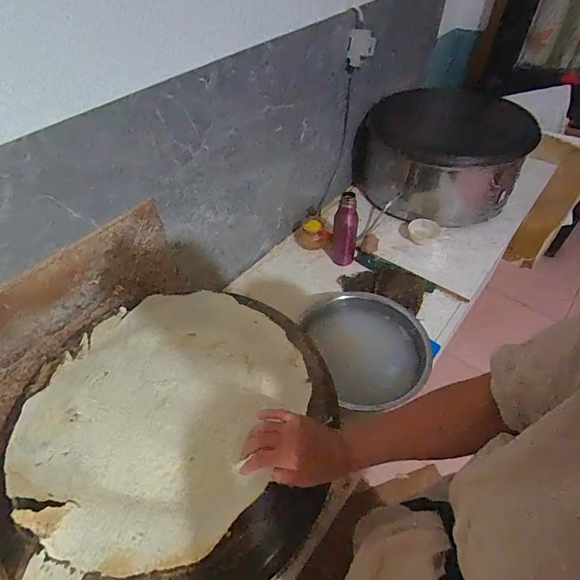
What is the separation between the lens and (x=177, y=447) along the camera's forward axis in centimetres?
57.9

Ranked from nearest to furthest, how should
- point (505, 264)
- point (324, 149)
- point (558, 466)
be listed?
point (558, 466)
point (324, 149)
point (505, 264)

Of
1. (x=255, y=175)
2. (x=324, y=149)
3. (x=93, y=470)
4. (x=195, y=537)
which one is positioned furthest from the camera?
(x=324, y=149)

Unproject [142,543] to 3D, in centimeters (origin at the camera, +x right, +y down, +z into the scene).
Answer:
(-19.5, 33.5, 49.2)

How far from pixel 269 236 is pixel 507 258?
1291mm

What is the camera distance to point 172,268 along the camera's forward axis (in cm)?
97.9

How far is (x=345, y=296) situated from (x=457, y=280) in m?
0.388

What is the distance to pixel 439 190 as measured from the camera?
4.244 ft

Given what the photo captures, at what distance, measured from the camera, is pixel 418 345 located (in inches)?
37.41

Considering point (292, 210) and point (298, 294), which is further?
point (292, 210)

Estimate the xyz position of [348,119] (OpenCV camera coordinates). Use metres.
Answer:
(0.201, -0.585, 1.274)

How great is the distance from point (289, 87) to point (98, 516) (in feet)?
3.381

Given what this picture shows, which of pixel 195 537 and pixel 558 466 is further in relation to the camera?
pixel 195 537

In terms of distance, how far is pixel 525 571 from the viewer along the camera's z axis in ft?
0.713

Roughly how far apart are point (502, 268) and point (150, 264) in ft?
5.585

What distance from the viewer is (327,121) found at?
4.075ft

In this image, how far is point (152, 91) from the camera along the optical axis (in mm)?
691

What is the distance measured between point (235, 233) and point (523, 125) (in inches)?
36.19

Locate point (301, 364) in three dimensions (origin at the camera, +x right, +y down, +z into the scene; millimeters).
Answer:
(21, 134, 663)

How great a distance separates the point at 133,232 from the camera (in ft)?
2.750

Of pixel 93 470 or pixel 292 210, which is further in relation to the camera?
pixel 292 210

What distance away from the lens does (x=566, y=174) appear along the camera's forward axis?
62.35 inches

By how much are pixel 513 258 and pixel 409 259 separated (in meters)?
0.942
